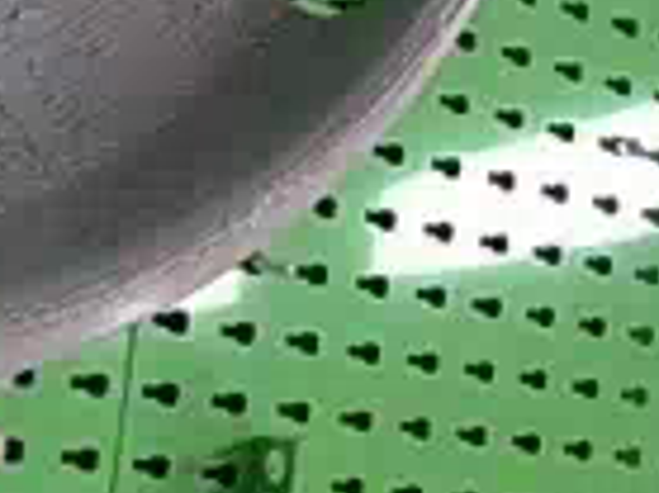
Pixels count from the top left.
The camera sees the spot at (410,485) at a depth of 76 centimeters.
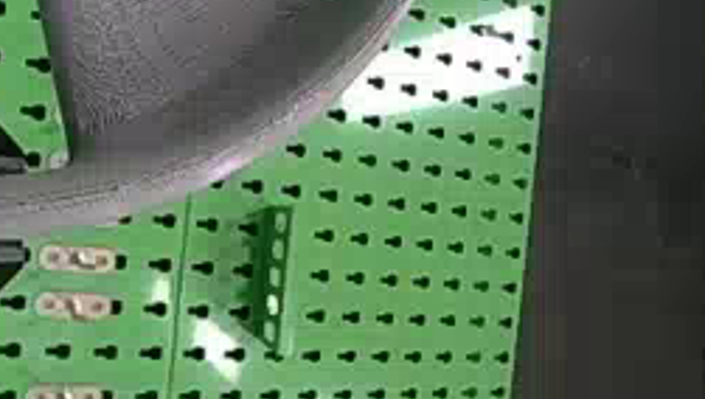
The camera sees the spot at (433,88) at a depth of 82 centimeters.
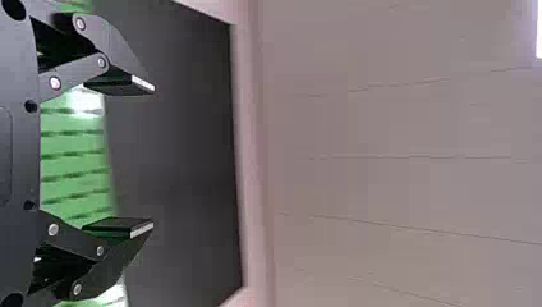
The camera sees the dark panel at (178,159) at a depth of 96 centimeters.
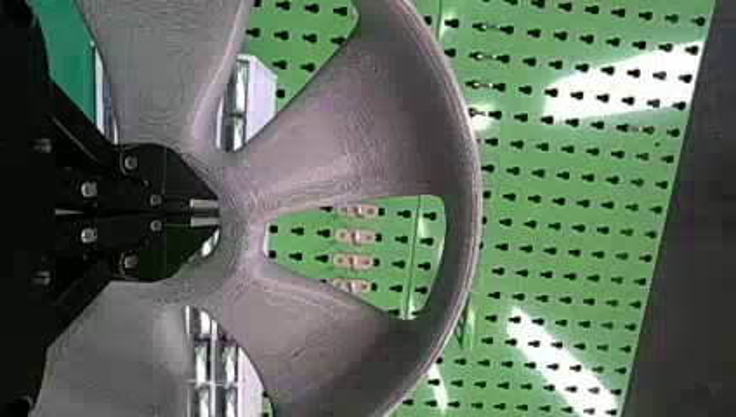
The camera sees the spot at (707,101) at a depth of 75 centimeters.
